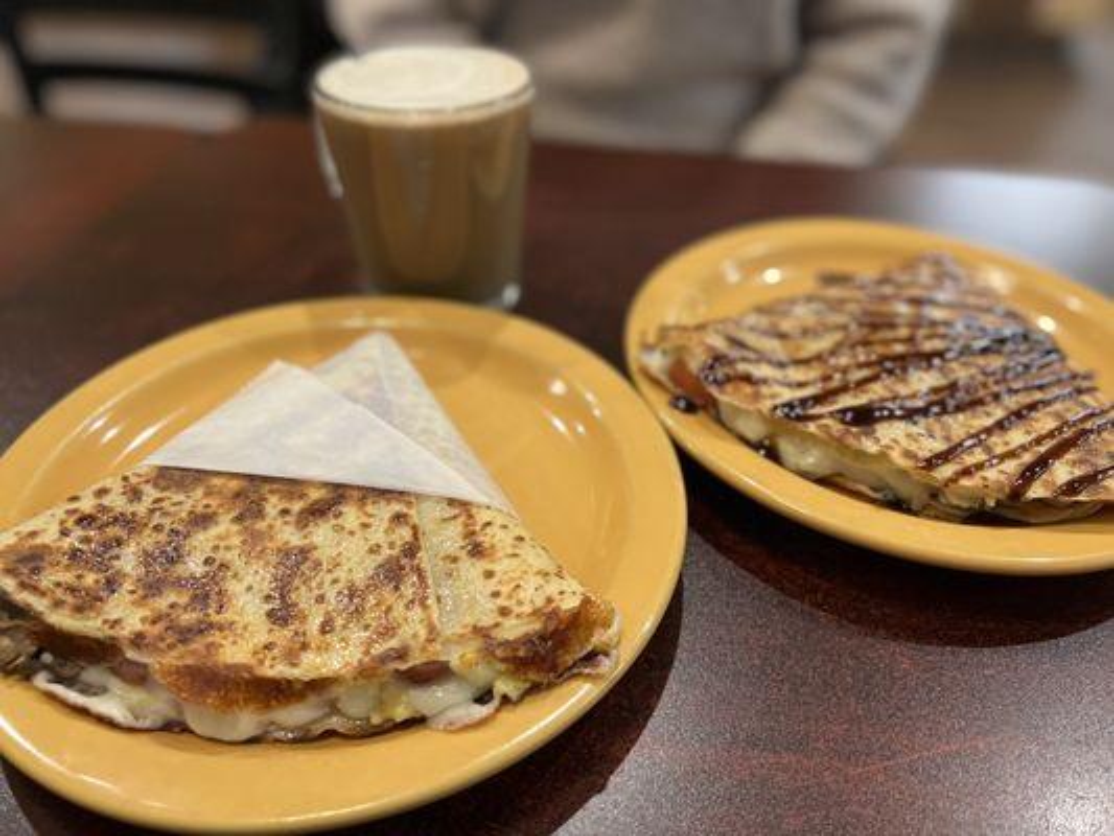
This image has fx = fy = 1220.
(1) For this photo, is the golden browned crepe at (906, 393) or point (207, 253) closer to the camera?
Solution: The golden browned crepe at (906, 393) is closer.
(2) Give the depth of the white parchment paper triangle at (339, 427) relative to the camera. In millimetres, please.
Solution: Looks like 438 mm.
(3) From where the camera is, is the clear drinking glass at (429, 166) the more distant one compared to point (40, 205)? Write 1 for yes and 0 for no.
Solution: 0
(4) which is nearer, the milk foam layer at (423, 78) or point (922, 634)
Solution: The closer one is point (922, 634).
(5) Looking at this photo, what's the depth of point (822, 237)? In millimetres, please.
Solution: Somewhere near 598 mm.
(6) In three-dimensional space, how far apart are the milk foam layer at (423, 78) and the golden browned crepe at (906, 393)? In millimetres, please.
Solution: Straight line: 247 mm.
